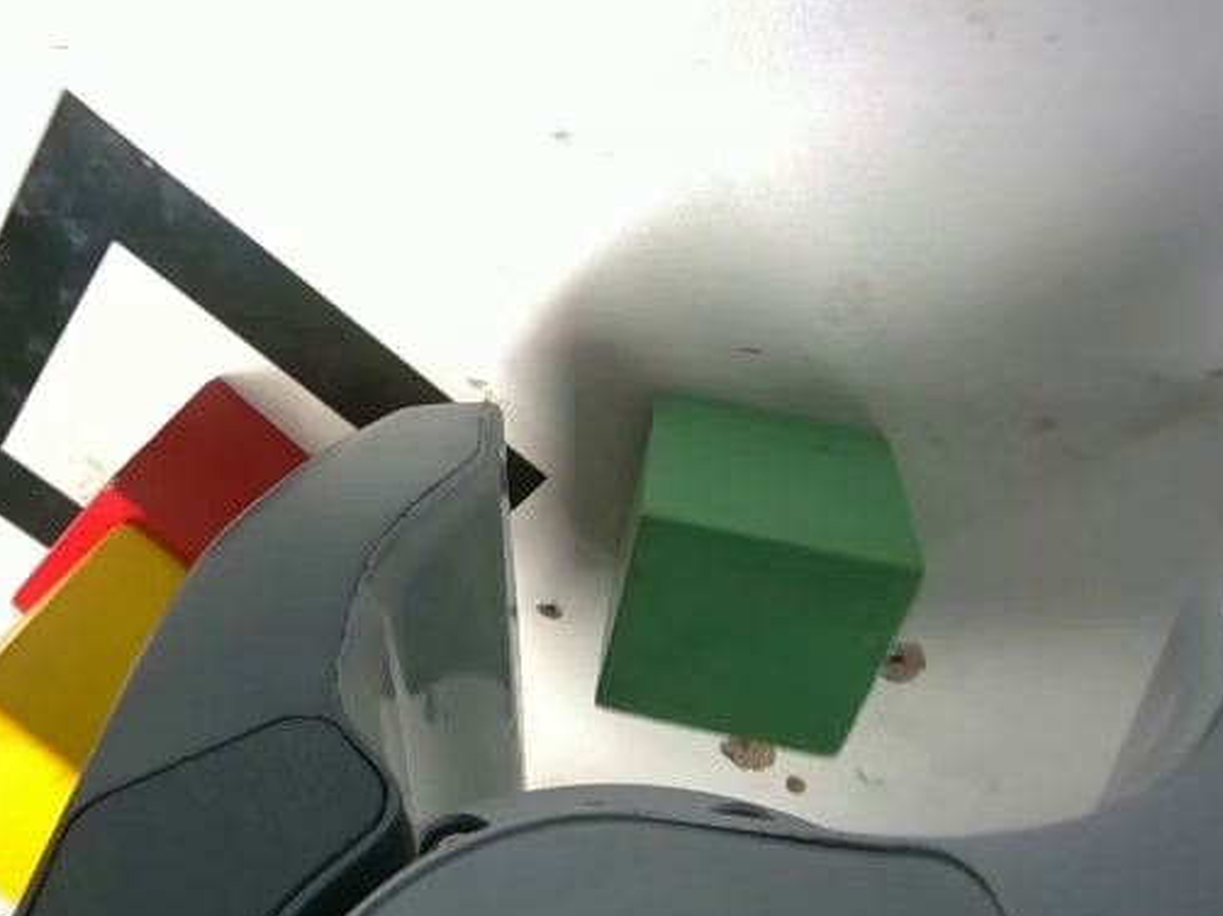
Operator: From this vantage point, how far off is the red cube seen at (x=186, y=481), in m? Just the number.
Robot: 0.163
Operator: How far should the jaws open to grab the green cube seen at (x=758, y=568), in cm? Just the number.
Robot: 4.1
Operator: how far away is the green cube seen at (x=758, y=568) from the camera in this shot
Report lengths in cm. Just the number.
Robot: 13.5
